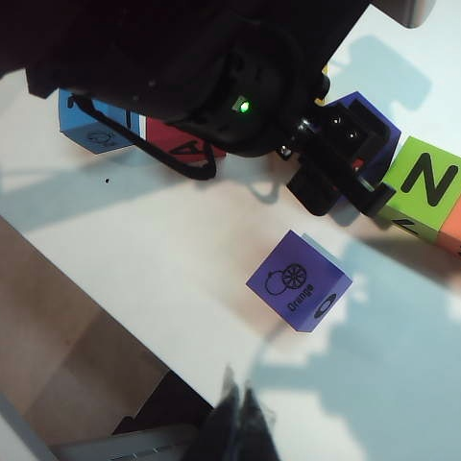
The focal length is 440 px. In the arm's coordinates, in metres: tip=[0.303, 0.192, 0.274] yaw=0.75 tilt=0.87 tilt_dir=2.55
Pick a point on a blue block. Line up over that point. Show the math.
Blue block: pixel (78, 125)
Spot straight below the gripper: (357, 371)
Gap right in the image ≈ -0.239 m
Gap up in the image ≈ 0.206 m
Image right, in the arm's axes = (cos(yaw), sin(yaw)) = (cos(0.75), sin(0.75)) = (0.732, 0.682)
Image up, in the arm's axes = (-sin(yaw), cos(yaw)) = (-0.682, 0.732)
Move = gap right × image right + gap up × image up = -0.239 × (0.732, 0.682) + 0.206 × (-0.682, 0.732) = (-0.315, -0.012) m
New position = tip + move = (0.303, 0.192) + (-0.315, -0.012) = (-0.012, 0.180) m
Distance to move = √((-0.315)² + (-0.012)²) = 0.315 m
Lined up to begin with (within 0.02 m)? 0.315 ≥ 0.02, so no
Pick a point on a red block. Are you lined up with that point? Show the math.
Red block: pixel (184, 146)
Spot straight below the gripper: (357, 371)
Gap right in the image ≈ -0.140 m
Gap up in the image ≈ 0.184 m
Image right, in the arm's axes = (cos(yaw), sin(yaw)) = (cos(0.75), sin(0.75)) = (0.732, 0.682)
Image up, in the arm's axes = (-sin(yaw), cos(yaw)) = (-0.682, 0.732)
Move = gap right × image right + gap up × image up = -0.140 × (0.732, 0.682) + 0.184 × (-0.682, 0.732) = (-0.228, 0.039) m
New position = tip + move = (0.303, 0.192) + (-0.228, 0.039) = (0.075, 0.231) m
Distance to move = √((-0.228)² + 0.039²) = 0.231 m
Lined up (within 0.02 m)? 0.231 ≥ 0.02, so no
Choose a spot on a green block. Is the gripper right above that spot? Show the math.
Green block: pixel (427, 177)
Spot straight below the gripper: (357, 371)
Gap right in the image ≈ 0.058 m
Gap up in the image ≈ 0.131 m
Image right, in the arm's axes = (cos(yaw), sin(yaw)) = (cos(0.75), sin(0.75)) = (0.732, 0.682)
Image up, in the arm's axes = (-sin(yaw), cos(yaw)) = (-0.682, 0.732)
Move = gap right × image right + gap up × image up = 0.058 × (0.732, 0.682) + 0.131 × (-0.682, 0.732) = (-0.047, 0.135) m
New position = tip + move = (0.303, 0.192) + (-0.047, 0.135) = (0.256, 0.327) m
Distance to move = √((-0.047)² + 0.135²) = 0.143 m
Lined up (within 0.02 m)? 0.143 ≥ 0.02, so no
